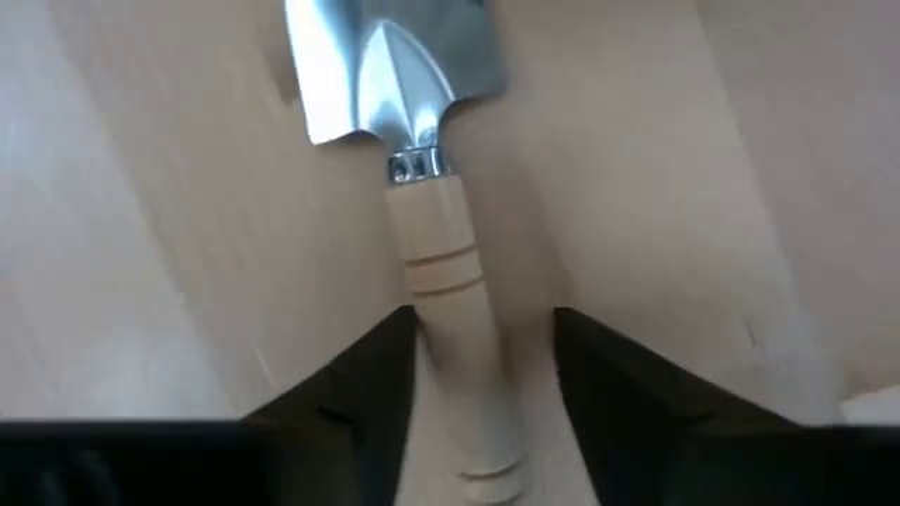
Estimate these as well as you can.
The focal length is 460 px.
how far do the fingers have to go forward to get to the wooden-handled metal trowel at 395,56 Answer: 0.6 cm
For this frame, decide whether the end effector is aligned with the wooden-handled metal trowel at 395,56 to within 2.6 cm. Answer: no
